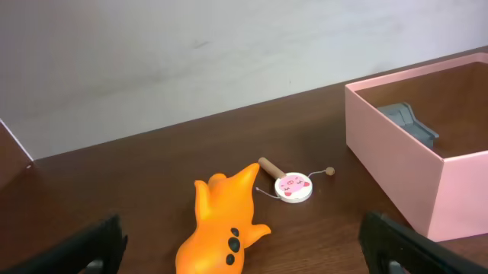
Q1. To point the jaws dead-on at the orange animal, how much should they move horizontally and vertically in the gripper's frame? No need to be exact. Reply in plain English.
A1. 3 cm left and 11 cm down to line up with the orange animal.

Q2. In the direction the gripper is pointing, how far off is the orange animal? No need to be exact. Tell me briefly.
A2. 8 cm in the pointing direction.

